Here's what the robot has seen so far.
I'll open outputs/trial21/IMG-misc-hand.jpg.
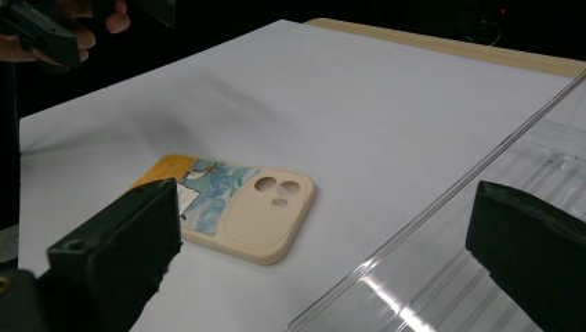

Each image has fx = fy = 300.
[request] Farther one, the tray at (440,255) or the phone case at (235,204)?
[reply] The phone case.
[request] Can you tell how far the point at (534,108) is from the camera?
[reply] About 10.5 inches.
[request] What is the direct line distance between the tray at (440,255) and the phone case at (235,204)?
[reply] About 5.8 inches.
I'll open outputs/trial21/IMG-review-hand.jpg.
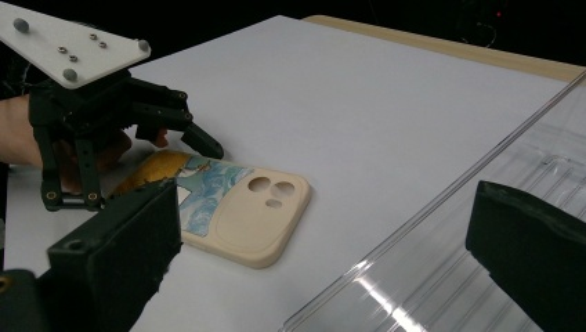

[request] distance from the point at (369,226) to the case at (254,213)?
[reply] About 3.2 inches.
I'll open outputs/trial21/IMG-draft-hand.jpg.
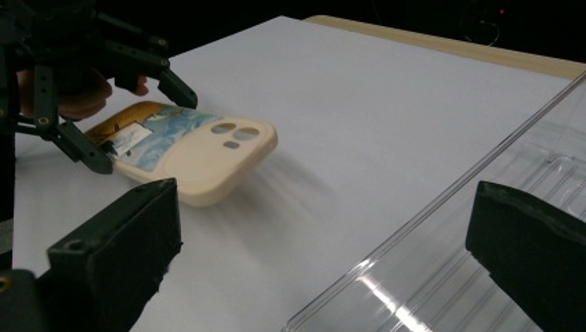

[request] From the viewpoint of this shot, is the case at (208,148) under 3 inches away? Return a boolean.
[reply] False
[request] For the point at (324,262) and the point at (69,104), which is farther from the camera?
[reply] The point at (69,104).
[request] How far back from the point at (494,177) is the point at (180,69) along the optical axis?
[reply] About 10.4 inches.
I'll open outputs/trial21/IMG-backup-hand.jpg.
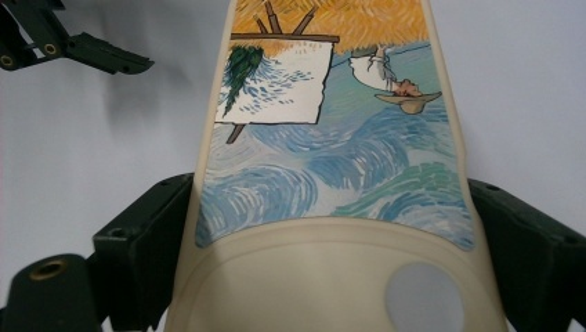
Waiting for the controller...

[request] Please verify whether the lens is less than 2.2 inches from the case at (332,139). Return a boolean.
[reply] False
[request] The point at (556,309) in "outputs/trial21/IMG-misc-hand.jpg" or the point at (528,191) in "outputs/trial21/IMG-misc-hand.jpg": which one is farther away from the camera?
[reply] The point at (528,191) in "outputs/trial21/IMG-misc-hand.jpg".
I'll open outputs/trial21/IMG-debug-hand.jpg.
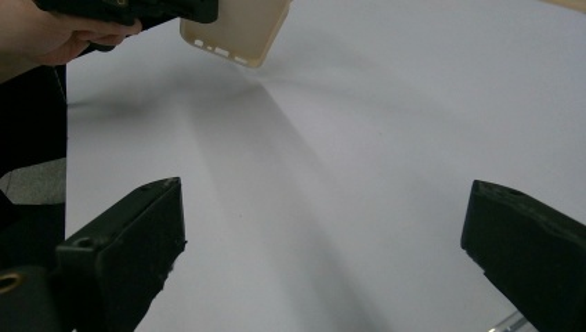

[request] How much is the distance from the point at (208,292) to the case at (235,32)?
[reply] About 8.3 inches.
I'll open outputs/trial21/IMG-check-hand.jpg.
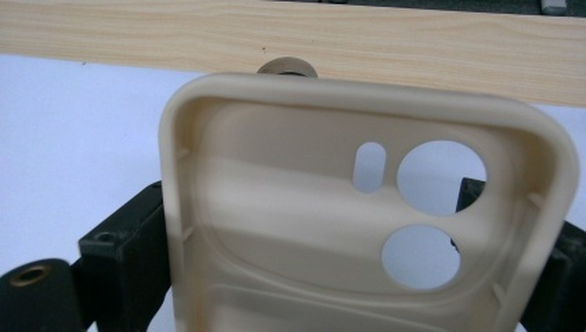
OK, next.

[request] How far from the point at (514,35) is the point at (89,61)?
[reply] About 12.3 inches.
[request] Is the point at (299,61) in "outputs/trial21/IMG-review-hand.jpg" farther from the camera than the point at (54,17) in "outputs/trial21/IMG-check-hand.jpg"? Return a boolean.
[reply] True
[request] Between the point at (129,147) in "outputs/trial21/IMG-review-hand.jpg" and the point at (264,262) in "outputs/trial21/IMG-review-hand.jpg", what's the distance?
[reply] About 7.5 inches.
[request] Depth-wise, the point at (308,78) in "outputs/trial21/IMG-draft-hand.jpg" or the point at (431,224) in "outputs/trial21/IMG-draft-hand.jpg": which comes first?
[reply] The point at (431,224) in "outputs/trial21/IMG-draft-hand.jpg".
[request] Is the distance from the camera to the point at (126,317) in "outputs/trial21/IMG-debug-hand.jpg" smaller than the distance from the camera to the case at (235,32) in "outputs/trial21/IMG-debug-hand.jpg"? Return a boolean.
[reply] True
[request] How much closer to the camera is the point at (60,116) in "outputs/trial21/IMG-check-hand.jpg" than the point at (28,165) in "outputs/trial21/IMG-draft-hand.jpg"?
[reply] 5.5 inches.
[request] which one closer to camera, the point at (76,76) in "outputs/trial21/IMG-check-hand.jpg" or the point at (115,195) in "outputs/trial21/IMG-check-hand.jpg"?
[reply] The point at (115,195) in "outputs/trial21/IMG-check-hand.jpg".
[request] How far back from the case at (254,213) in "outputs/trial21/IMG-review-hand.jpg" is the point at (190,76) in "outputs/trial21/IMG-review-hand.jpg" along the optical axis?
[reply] About 9.0 inches.
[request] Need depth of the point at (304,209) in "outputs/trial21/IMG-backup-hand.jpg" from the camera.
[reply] About 3.4 inches.
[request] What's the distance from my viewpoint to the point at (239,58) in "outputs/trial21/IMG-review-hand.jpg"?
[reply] About 18.4 inches.
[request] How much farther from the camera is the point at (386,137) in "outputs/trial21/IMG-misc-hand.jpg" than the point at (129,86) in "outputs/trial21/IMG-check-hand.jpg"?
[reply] 2.5 inches.
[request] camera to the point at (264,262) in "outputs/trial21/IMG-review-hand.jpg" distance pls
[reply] About 7.6 inches.
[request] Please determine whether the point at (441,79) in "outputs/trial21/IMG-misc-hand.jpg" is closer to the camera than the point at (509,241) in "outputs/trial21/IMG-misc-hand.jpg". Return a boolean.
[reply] False
